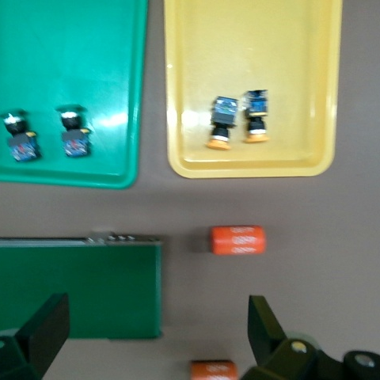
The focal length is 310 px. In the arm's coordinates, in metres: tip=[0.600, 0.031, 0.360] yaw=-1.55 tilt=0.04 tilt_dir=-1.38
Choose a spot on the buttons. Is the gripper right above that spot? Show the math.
Buttons: pixel (21, 136)
Where the gripper would land: (165, 203)
Gap right in the image ~ -0.216 m
Gap up in the image ~ 0.113 m
Image right, in the arm's axes = (cos(yaw), sin(yaw)) = (cos(-1.55), sin(-1.55)) = (0.021, -1.000)
Image up, in the arm's axes = (-sin(yaw), cos(yaw)) = (1.000, 0.021)
Move = gap right * image right + gap up * image up = -0.216 * (0.021, -1.000) + 0.113 * (1.000, 0.021) = (0.108, 0.218) m
Goal = tip + move = (0.600, 0.031) + (0.108, 0.218) = (0.708, 0.249) m
Length of the move = sqrt(0.108**2 + 0.218**2) = 0.243 m
Lined up (within 0.02 m)? 0.243 >= 0.02, so no
